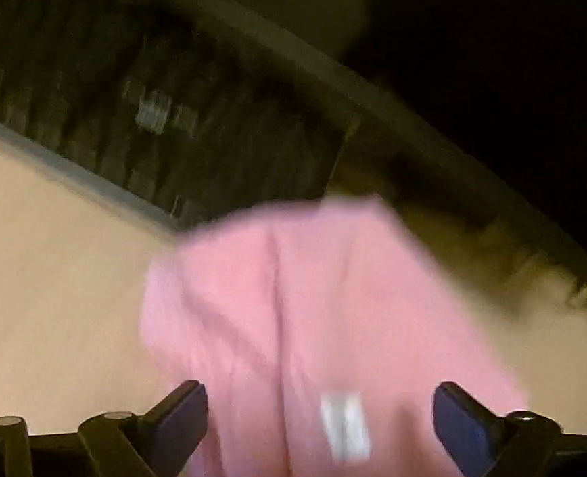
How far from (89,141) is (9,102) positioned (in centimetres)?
5.1

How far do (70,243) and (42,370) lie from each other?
6.9cm

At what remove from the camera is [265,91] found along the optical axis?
1.007ft

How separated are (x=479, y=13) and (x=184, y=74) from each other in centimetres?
16.9

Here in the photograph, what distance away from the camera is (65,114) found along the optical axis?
9.48 inches

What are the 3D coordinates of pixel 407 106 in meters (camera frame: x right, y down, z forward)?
(0.063, -0.075, 0.276)

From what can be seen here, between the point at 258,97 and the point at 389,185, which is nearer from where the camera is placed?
the point at 258,97

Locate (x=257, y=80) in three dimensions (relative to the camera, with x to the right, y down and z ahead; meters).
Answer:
(-0.023, -0.098, 0.308)

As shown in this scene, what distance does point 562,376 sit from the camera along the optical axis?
0.38 metres

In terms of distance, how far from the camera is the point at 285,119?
305 millimetres

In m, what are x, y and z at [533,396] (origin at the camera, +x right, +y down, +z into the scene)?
(0.179, 0.117, 0.339)

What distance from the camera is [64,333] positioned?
0.635 ft

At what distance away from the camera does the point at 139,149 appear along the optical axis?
0.26 m

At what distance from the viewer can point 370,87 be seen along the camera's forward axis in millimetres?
274

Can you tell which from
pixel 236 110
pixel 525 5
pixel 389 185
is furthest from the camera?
pixel 389 185

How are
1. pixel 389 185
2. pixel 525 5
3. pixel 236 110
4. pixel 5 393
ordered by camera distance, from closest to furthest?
1. pixel 5 393
2. pixel 525 5
3. pixel 236 110
4. pixel 389 185

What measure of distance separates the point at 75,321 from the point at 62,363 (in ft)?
0.07

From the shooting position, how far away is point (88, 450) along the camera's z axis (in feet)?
0.27

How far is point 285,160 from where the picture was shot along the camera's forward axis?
0.958 ft

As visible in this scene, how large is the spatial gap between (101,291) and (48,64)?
0.13 m

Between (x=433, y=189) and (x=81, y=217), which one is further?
(x=433, y=189)

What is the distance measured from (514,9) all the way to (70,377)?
0.907 feet

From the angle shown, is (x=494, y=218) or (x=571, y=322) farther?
(x=571, y=322)
